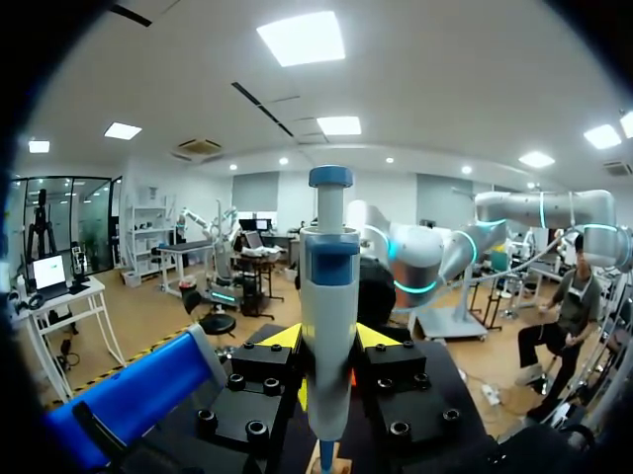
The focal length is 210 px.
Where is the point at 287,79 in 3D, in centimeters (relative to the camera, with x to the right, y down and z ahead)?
(-40.1, -170.9, 160.2)

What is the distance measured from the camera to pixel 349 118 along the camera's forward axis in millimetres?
2470

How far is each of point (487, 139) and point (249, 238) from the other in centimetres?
381.0

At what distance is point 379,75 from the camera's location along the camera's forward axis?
58.57 inches

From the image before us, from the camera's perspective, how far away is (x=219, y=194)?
5.48m

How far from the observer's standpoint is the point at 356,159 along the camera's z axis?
4219 millimetres

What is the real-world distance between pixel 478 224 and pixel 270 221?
5.51 meters

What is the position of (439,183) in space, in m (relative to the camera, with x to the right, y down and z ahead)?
(2.948, -1.681, 4.752)

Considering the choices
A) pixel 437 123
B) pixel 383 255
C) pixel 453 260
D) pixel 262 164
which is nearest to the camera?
pixel 383 255

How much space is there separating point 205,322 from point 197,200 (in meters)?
4.43

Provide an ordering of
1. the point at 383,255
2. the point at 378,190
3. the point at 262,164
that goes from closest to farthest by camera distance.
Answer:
the point at 383,255
the point at 262,164
the point at 378,190

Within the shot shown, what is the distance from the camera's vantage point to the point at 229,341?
1.74 meters

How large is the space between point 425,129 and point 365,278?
10.798ft

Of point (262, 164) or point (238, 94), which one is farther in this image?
point (262, 164)

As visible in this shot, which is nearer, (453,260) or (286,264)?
(453,260)

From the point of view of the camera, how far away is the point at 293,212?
18.176 ft

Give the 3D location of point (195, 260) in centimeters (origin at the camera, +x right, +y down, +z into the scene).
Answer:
(-341.0, 33.4, 469.2)

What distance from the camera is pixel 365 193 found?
16.775ft

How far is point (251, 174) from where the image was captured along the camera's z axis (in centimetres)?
562.5

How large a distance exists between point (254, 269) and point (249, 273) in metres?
0.11

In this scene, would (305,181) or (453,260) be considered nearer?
(453,260)

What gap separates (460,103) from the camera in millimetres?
1612

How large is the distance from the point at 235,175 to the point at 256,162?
1.71 meters
